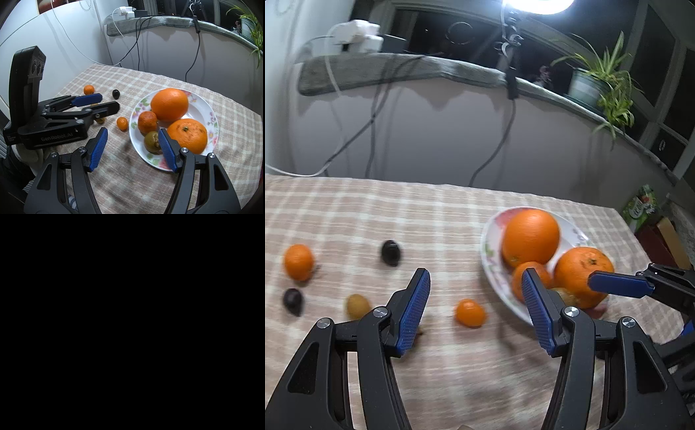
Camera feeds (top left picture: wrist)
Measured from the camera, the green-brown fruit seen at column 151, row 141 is 0.141 m away.
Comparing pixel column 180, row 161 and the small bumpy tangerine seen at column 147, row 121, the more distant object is the small bumpy tangerine seen at column 147, row 121.
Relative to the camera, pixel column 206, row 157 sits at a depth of 0.062 m.
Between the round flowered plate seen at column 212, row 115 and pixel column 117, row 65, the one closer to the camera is the round flowered plate seen at column 212, row 115.
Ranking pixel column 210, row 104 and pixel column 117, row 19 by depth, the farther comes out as pixel column 117, row 19.
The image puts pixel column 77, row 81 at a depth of 0.404 m.
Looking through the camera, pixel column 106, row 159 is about 0.172 m away.
